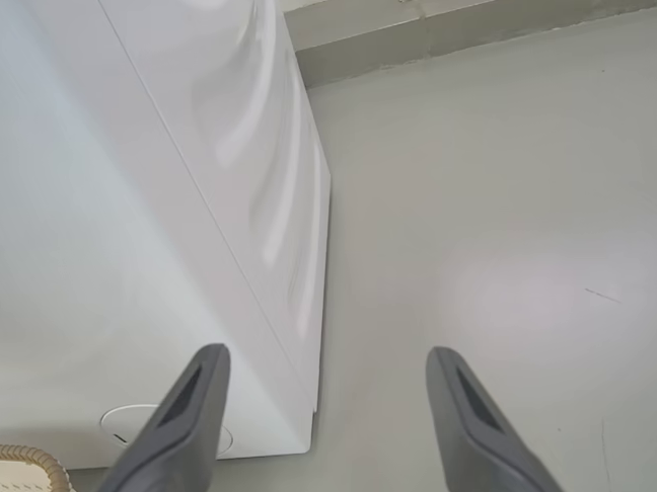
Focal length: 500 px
what depth is pixel (631,447) at
Use metres.
Answer:
Pixel (631,447) is at a depth of 0.377 m.
I wonder if pixel (30,384) is further away from the camera than pixel (10,163).
Answer:
Yes.
What's the distance from my viewpoint to pixel (512,280) (metres)?
Answer:
From the look of it, pixel (512,280) is 0.524 m from the camera.
How far from pixel (486,331) is pixel (512,280) (metres)?
Answer:
Straight-line distance, pixel (512,280) to pixel (486,331): 0.070 m.
Tell which is farther away: pixel (112,302) or pixel (455,20).
Answer:
Out of pixel (112,302) and pixel (455,20), the one further from the camera is pixel (455,20).
